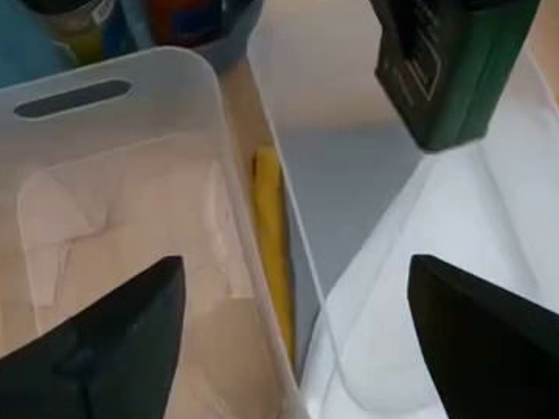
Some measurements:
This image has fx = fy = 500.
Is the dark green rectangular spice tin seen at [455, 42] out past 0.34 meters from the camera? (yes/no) No.
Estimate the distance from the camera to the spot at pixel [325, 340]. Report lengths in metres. 0.27
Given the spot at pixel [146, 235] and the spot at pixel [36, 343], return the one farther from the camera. spot at pixel [146, 235]
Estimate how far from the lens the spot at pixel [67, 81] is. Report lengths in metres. 0.22
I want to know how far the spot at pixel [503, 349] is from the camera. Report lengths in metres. 0.08
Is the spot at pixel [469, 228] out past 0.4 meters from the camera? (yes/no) No.
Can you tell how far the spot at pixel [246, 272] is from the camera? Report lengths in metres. 0.29
